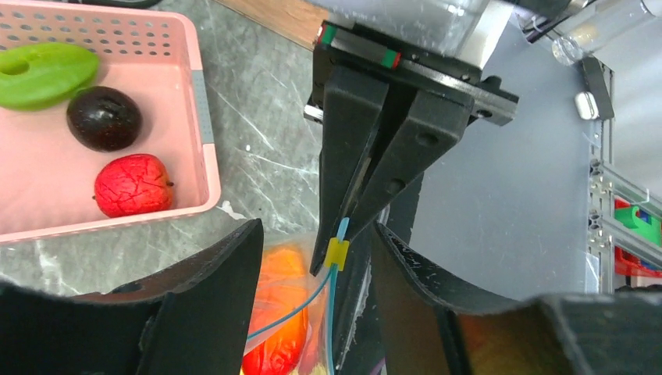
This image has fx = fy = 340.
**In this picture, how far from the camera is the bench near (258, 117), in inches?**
17.4

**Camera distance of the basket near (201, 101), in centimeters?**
33.4

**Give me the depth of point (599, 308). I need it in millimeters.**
33

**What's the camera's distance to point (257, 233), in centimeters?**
13.7

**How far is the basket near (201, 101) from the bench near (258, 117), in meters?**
0.113

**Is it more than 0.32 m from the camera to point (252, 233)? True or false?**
false

